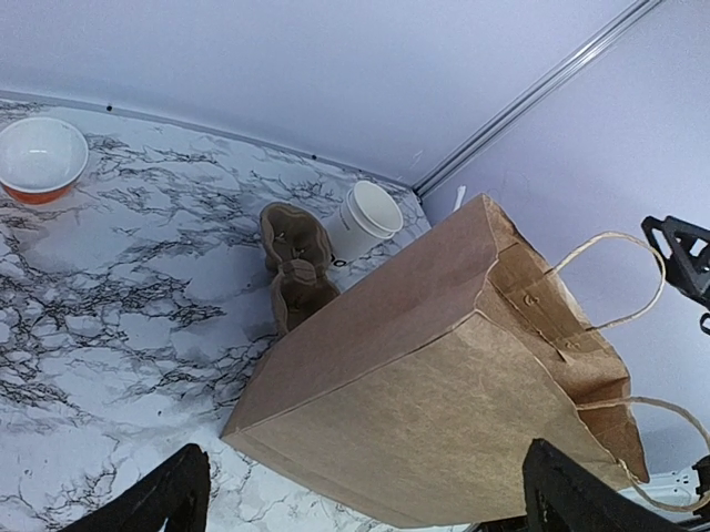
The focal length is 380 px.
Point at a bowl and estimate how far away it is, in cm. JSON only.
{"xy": [60, 163], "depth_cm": 32.3}
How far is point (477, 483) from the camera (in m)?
0.253
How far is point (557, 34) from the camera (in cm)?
61.2
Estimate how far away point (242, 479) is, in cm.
32.4
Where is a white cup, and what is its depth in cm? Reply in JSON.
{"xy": [368, 218], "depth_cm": 48.2}
